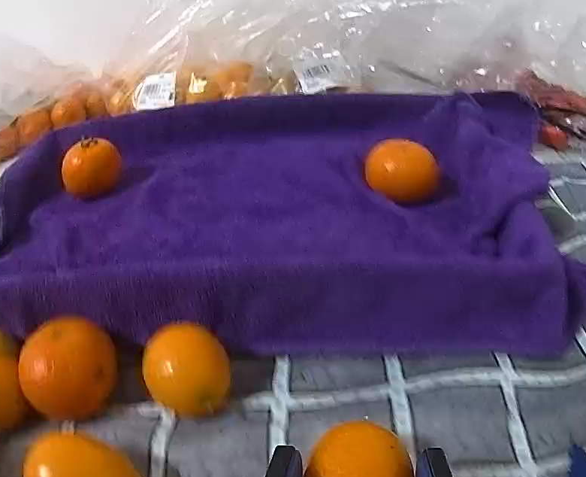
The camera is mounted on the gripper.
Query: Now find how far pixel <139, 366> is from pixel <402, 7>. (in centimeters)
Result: around 31.5 centimeters
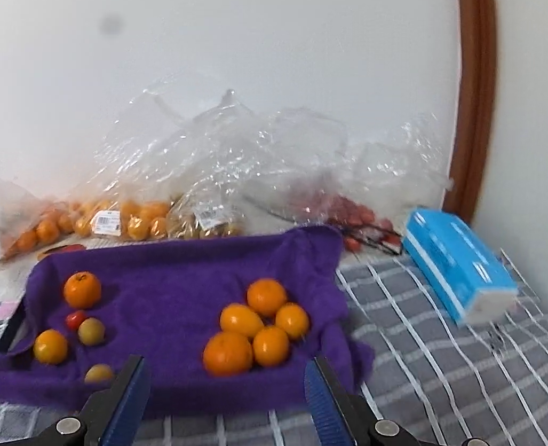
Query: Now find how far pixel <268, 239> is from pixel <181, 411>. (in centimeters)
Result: around 22.8 centimeters
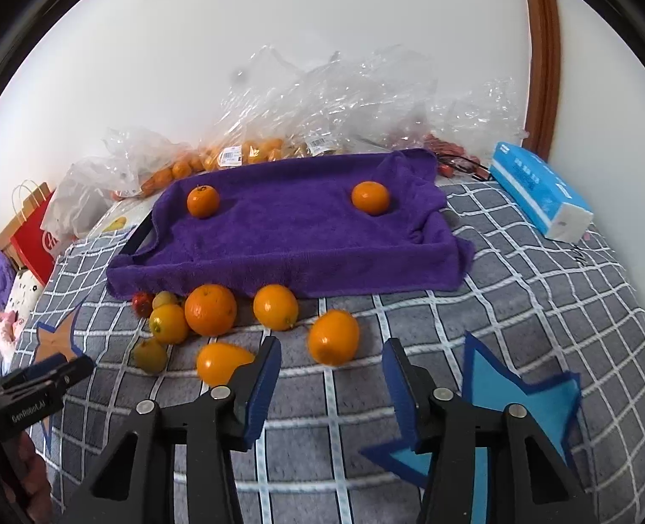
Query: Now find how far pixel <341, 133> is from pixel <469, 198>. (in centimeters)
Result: around 21.1 centimeters
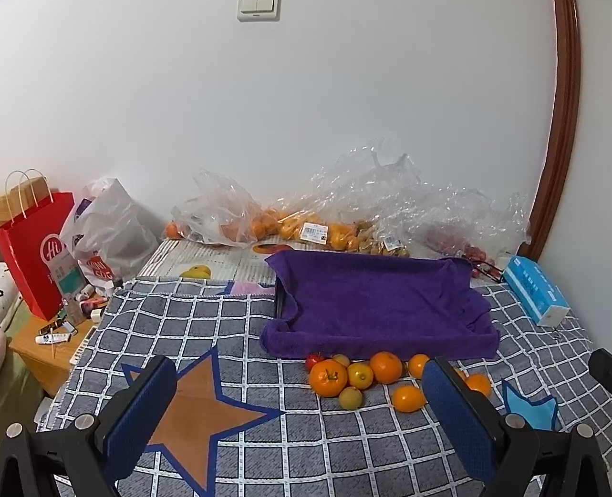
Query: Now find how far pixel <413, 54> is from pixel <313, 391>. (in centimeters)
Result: around 66.1 centimeters
